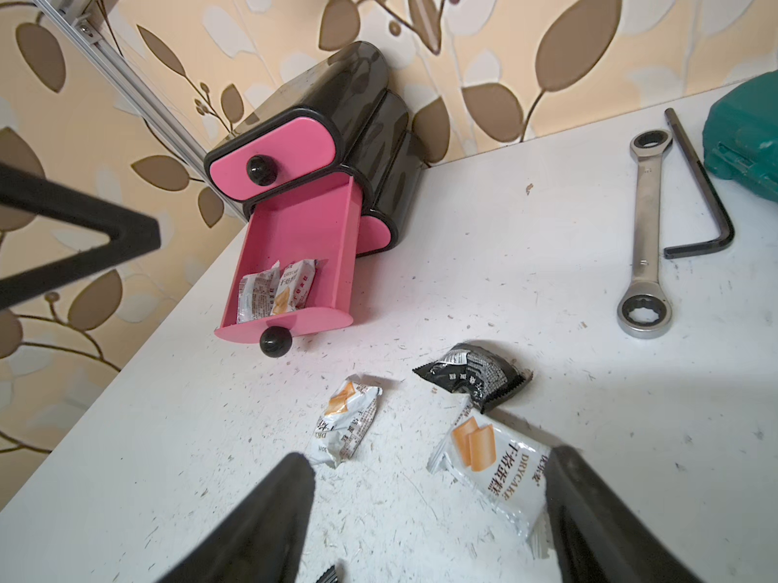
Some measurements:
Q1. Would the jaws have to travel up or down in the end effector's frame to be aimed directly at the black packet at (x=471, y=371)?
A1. down

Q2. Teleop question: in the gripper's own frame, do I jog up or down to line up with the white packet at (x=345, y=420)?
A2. down

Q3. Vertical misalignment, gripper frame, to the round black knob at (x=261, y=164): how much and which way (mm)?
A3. 40 up

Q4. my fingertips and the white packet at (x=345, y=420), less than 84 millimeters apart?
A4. nope

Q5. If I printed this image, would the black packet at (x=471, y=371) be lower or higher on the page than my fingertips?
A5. higher

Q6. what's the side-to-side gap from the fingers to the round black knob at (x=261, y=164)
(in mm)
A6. 177 to the left

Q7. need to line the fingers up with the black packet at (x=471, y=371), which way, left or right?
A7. right

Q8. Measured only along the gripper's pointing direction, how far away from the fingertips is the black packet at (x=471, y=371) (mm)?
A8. 131

